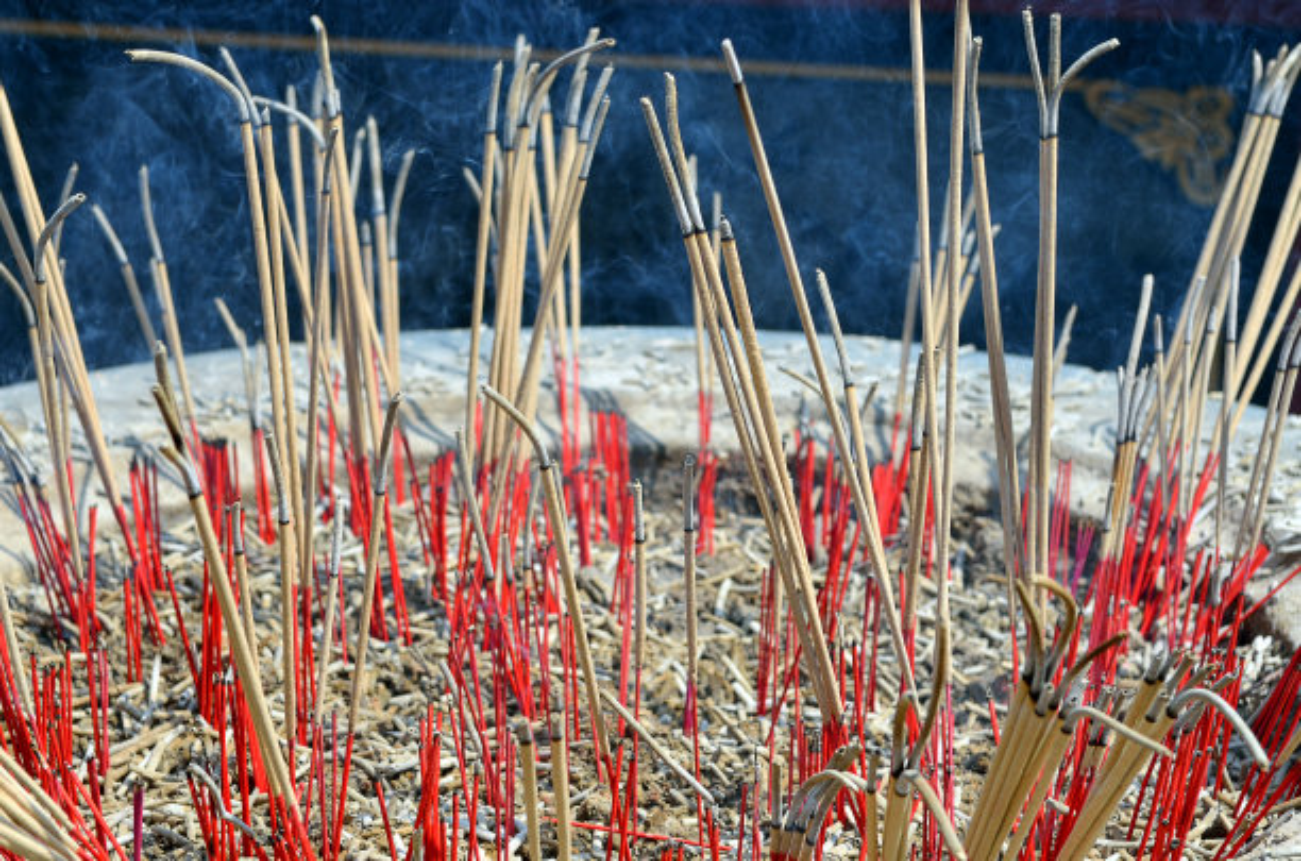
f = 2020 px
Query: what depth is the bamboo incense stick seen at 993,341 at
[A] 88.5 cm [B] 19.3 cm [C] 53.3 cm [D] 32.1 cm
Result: A
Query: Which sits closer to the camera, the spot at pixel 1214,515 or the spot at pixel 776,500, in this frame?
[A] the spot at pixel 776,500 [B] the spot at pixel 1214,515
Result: A
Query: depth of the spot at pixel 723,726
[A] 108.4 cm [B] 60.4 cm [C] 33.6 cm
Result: A
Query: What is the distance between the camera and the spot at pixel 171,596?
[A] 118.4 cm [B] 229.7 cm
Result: A
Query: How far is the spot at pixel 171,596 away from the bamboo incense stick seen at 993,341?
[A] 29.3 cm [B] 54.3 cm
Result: B
